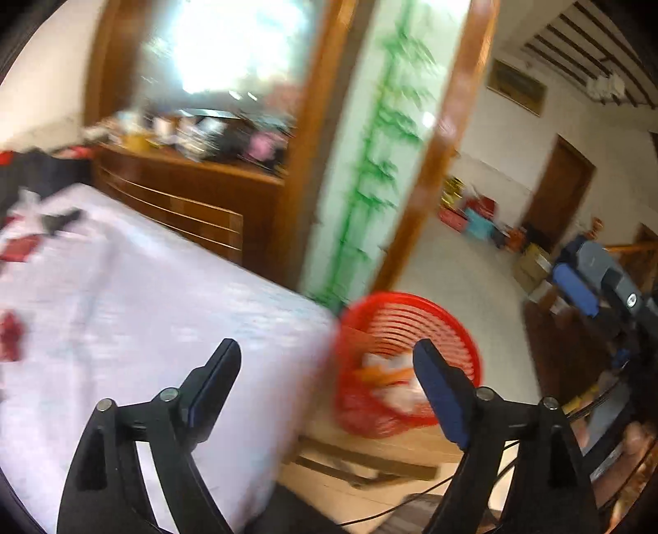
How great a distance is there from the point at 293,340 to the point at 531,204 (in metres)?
4.326

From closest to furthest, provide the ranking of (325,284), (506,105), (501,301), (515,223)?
(325,284) < (501,301) < (506,105) < (515,223)

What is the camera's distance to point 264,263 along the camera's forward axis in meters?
0.654

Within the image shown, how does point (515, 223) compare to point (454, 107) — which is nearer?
point (454, 107)

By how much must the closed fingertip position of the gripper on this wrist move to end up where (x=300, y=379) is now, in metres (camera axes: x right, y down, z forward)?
(-0.031, 0.088, 0.143)

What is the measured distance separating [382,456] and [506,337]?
1816 millimetres

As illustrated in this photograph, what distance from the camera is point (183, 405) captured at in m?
0.064

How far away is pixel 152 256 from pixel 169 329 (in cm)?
16.5

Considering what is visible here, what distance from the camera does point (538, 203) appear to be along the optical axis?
282.0 centimetres

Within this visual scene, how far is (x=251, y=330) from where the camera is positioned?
304 mm

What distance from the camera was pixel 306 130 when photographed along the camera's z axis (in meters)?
0.434

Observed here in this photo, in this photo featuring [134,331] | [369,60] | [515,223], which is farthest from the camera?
[515,223]

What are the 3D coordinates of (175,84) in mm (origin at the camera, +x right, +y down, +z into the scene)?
(-545, -681, 588)

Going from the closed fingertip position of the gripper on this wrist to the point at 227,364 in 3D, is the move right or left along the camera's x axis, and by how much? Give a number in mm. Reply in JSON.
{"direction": "left", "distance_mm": 42}

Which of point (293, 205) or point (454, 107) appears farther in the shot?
point (293, 205)

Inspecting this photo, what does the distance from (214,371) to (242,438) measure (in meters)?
0.174

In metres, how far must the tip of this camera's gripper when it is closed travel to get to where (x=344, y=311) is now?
0.719

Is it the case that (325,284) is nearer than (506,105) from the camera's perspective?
Yes

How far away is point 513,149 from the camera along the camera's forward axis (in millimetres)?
2691

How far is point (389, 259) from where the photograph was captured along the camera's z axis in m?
0.515

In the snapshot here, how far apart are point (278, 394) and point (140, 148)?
31.02 inches

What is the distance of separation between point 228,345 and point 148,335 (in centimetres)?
23.8

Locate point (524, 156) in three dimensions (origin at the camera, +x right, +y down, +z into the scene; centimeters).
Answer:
(301.6, -179.1, 264.5)

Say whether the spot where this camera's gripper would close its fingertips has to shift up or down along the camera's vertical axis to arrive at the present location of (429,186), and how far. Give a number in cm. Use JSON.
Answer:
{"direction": "up", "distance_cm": 19.1}

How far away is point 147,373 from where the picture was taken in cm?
21.6

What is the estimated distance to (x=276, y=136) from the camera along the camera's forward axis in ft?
1.671

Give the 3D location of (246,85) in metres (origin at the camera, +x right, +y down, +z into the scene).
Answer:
(-0.226, -0.528, 0.537)
